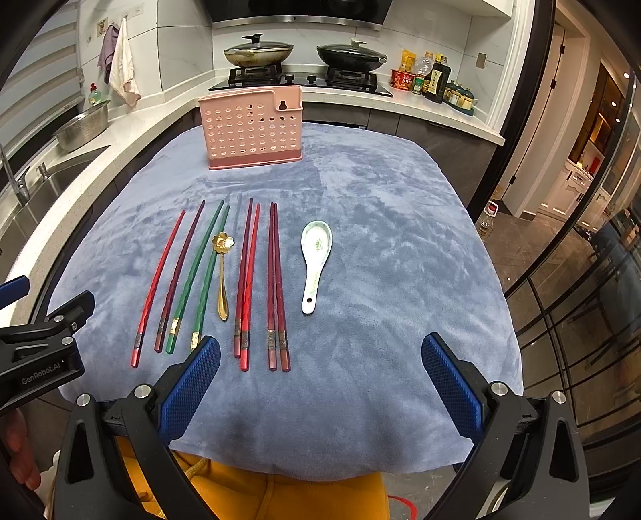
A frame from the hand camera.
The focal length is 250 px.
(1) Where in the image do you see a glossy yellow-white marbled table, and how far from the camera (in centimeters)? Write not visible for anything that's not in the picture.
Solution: not visible
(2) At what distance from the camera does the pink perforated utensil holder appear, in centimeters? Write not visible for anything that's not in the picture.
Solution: Around 37.4 cm.
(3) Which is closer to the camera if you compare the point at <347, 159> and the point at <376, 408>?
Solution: The point at <376, 408>.
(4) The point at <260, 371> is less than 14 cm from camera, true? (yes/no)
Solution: No.
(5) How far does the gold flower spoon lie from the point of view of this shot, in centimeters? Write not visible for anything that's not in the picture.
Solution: Around 27.8 cm.
